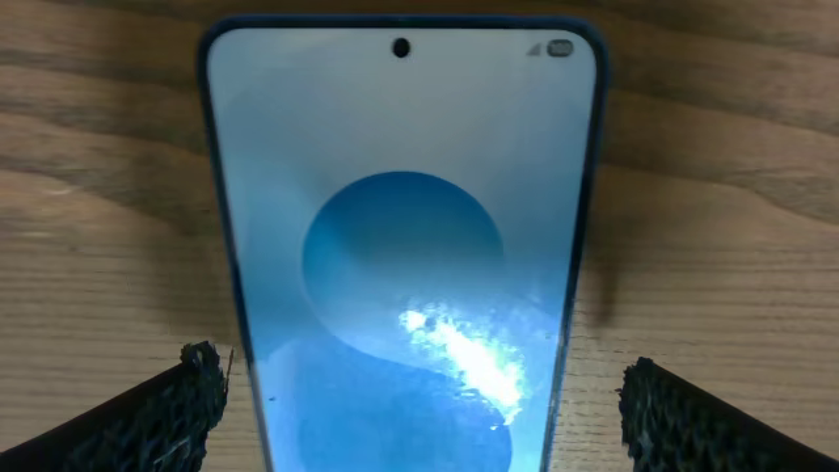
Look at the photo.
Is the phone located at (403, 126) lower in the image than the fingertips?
no
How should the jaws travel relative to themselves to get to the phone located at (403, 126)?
3 millimetres left, 54 millimetres up, 19 millimetres forward
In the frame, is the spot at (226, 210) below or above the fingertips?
above
